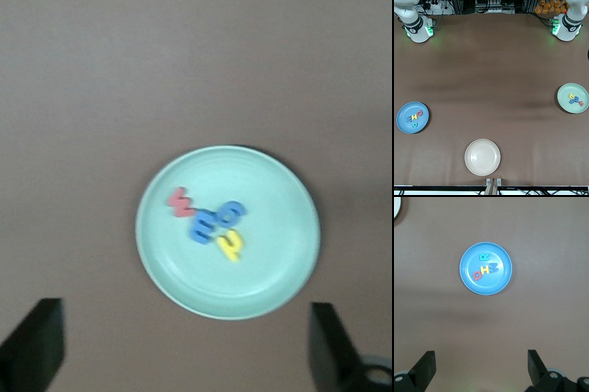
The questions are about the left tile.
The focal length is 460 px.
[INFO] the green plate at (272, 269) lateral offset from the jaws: Right 3 inches
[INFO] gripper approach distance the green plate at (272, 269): 14 inches
